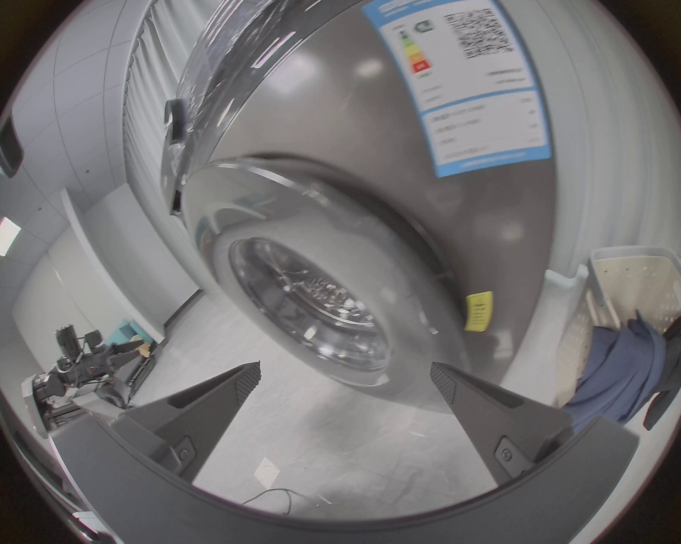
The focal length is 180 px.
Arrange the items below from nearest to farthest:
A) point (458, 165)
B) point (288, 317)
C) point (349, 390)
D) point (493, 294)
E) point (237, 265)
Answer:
point (458, 165)
point (493, 294)
point (237, 265)
point (288, 317)
point (349, 390)

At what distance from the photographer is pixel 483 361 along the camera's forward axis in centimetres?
17.5

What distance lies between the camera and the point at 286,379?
2.528 ft

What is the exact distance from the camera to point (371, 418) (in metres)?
0.491

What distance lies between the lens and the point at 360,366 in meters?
0.321

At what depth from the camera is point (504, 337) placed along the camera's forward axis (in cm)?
14.0

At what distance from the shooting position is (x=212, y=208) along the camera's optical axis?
0.516ft

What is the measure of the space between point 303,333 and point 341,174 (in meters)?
0.370

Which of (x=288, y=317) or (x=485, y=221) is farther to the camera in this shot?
(x=288, y=317)

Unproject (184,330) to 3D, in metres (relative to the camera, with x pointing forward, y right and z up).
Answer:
(1.913, -2.056, -0.770)

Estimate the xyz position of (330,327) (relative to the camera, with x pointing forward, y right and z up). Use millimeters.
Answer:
(428, -25, -130)

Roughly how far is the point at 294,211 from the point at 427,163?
8.1 centimetres

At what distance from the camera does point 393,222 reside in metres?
0.122

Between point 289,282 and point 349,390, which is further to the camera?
point 349,390

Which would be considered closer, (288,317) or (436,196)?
(436,196)

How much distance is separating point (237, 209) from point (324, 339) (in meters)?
0.341

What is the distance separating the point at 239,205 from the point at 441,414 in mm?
650

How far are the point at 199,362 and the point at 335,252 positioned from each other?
1.784 m

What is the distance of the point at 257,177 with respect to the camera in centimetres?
9.5

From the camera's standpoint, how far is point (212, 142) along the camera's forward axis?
14.4cm

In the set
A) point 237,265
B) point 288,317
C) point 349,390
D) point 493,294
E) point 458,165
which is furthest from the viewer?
point 349,390

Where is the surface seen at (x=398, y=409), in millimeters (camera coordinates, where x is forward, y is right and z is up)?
(480, 178, -427)

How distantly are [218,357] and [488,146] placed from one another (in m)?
1.622
